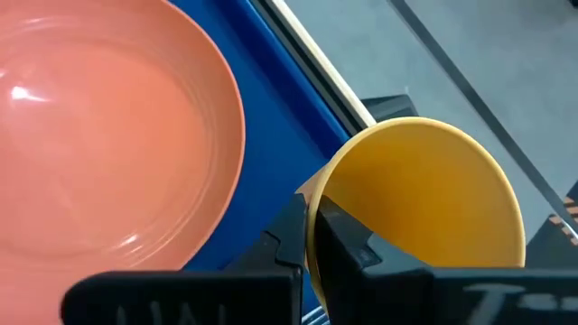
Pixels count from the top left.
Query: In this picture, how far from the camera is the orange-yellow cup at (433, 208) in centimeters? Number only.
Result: 13.6
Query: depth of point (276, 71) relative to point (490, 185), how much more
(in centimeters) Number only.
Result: 17.4
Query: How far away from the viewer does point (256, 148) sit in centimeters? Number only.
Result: 28.0
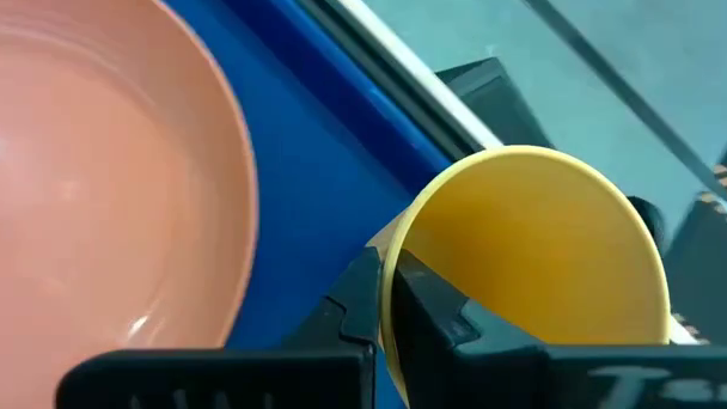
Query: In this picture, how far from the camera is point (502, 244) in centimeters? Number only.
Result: 14.8
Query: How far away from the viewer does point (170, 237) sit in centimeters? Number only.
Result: 19.8
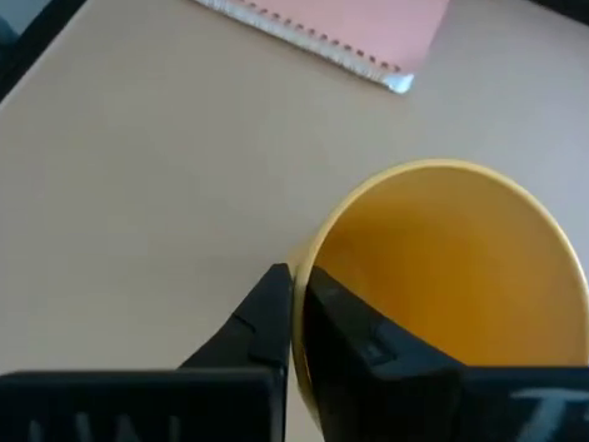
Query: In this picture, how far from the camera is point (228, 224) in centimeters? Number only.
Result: 23.3
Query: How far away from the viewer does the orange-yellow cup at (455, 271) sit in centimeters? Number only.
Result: 14.0
